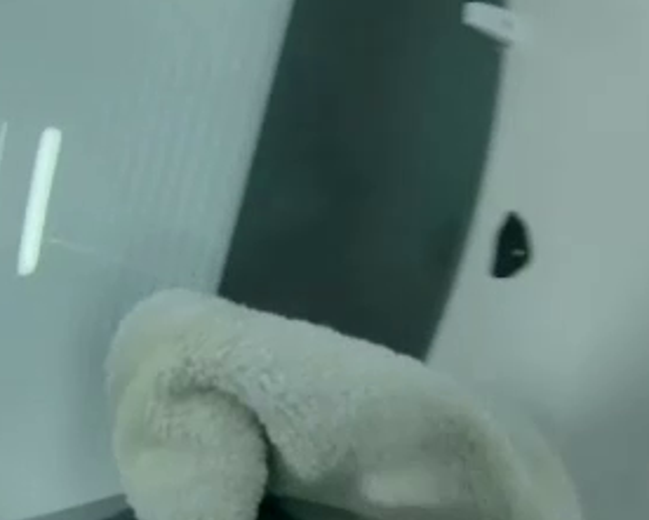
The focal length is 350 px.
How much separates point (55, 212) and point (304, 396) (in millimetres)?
488

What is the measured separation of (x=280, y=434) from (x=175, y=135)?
431mm

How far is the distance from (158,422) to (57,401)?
1.678 ft

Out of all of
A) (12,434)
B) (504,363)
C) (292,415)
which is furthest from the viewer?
(12,434)

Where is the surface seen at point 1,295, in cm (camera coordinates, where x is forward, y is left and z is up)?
(38.4, 47.6, -3.8)

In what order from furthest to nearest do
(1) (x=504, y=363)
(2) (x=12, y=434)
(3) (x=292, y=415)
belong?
(2) (x=12, y=434) > (1) (x=504, y=363) > (3) (x=292, y=415)

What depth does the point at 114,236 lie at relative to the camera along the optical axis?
41.2 centimetres

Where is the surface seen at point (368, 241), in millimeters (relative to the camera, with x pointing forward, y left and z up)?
(403, -47, 20)

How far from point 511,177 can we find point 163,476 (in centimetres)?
40.1

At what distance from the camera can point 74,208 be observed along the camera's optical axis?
40.3cm

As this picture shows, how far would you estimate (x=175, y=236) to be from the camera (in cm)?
42.4

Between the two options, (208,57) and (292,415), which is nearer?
(292,415)

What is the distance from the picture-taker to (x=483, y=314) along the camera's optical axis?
352mm

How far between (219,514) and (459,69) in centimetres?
48.3

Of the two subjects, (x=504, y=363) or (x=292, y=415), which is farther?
(x=504, y=363)

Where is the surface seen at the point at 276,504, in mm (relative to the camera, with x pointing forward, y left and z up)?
(82, 9, -65)

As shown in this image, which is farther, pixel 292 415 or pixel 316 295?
pixel 316 295

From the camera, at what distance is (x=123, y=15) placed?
40.6 centimetres

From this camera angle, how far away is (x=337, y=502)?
89 mm

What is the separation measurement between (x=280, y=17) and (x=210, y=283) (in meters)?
0.356

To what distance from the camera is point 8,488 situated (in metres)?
0.383

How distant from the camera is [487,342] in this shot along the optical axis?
33.0cm

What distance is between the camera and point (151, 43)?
412 millimetres
